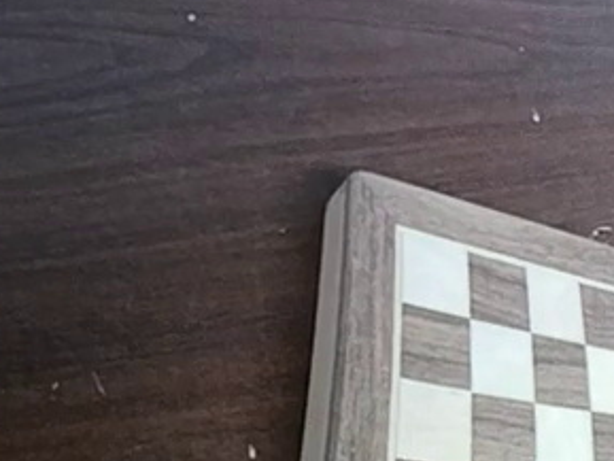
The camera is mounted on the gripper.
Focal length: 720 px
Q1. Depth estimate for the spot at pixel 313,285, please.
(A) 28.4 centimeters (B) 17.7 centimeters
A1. A

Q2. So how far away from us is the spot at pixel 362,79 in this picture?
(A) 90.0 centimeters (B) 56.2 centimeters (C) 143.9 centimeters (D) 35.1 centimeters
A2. D

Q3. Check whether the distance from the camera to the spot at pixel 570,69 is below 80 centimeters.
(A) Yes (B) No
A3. A

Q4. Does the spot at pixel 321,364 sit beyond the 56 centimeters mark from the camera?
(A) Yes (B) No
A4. B

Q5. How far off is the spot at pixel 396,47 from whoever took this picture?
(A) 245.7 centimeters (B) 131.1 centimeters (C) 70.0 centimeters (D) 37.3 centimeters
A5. D

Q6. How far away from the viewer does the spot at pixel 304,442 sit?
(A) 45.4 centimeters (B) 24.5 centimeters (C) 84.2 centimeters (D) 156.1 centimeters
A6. B

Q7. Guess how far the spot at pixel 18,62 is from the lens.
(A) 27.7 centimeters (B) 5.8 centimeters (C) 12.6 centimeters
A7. A

